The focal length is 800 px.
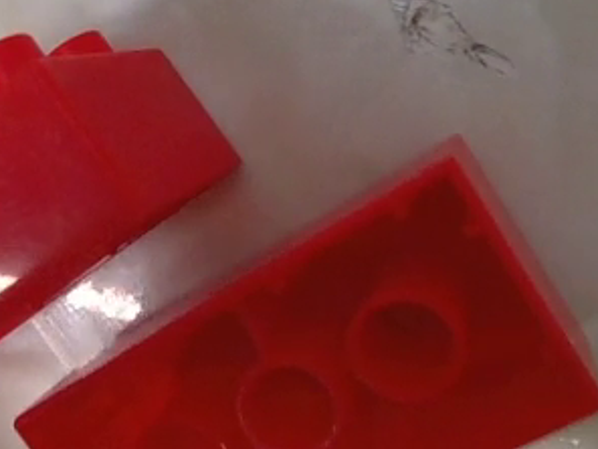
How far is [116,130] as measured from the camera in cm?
8.5

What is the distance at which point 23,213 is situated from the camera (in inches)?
3.28

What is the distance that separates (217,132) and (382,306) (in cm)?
3.5

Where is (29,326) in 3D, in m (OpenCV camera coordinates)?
(-0.041, 0.016, 0.124)

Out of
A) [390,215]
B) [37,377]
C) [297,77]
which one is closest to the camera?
[390,215]

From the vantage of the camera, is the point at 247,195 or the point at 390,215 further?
the point at 247,195

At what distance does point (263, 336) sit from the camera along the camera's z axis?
0.301 ft

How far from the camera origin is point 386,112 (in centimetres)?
10.3

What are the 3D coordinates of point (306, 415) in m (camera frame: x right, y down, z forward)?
(0.001, 0.022, 0.093)

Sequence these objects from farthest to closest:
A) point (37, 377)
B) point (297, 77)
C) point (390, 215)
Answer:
1. point (37, 377)
2. point (297, 77)
3. point (390, 215)

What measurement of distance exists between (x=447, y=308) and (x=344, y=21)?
40mm

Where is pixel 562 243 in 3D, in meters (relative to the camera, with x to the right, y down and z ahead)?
(0.034, 0.003, 0.102)

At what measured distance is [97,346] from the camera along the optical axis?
0.12 metres

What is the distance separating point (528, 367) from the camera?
0.08m

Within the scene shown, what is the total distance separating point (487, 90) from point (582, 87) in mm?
12

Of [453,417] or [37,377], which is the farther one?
[37,377]

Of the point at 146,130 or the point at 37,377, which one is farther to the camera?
the point at 37,377

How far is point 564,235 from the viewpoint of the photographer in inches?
3.99

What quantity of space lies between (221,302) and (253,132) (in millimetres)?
27

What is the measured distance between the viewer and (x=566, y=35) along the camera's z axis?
95 millimetres

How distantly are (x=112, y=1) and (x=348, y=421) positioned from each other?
0.06m

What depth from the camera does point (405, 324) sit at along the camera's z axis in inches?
3.46
